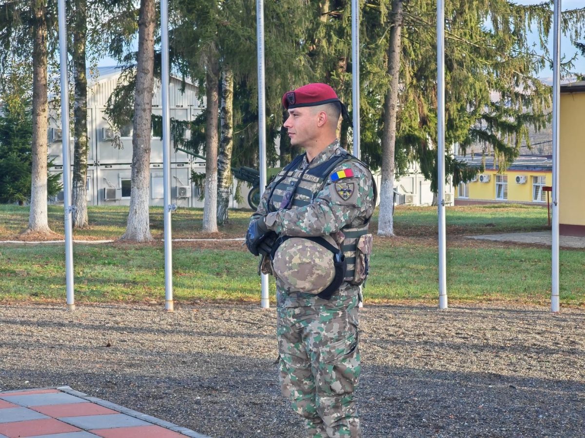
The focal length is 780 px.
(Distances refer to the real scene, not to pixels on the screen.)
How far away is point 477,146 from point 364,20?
6.45 metres

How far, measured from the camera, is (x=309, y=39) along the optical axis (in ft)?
62.3

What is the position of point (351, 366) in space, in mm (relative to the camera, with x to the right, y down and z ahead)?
(267, 668, 3510)

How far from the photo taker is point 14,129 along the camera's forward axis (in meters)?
30.3

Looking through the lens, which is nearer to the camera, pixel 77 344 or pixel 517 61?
pixel 77 344

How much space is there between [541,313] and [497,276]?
13.1 feet

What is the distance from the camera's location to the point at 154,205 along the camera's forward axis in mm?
40969

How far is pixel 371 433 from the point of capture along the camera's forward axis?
4461 millimetres

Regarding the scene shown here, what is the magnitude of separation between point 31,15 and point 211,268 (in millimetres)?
8856

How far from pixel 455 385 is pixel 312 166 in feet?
8.86

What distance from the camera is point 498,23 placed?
19688mm

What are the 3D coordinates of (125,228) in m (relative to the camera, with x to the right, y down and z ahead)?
(-4.55, 0.27, 21.19)

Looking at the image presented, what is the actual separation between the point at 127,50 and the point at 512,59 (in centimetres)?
1037

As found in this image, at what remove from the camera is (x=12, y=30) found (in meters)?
18.4

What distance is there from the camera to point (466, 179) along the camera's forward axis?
2473 centimetres

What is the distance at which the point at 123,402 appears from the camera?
511cm

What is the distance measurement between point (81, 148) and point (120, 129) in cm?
145

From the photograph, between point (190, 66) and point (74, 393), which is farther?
point (190, 66)

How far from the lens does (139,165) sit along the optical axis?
16.9m

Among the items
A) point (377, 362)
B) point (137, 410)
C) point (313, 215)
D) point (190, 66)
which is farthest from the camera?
point (190, 66)

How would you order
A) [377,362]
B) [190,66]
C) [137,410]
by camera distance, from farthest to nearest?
[190,66], [377,362], [137,410]

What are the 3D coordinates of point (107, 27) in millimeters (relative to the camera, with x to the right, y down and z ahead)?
(-4646, -4793, 19469)
